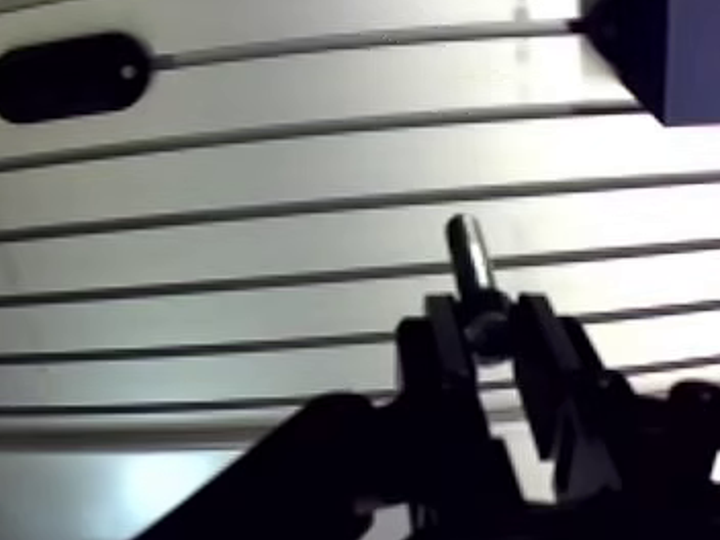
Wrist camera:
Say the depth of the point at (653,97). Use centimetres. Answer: ~37.8 centimetres
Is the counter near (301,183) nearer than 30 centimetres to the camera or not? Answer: nope
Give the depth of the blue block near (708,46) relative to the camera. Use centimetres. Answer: ~35.2 centimetres
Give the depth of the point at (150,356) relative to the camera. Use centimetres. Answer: ~53.4 centimetres
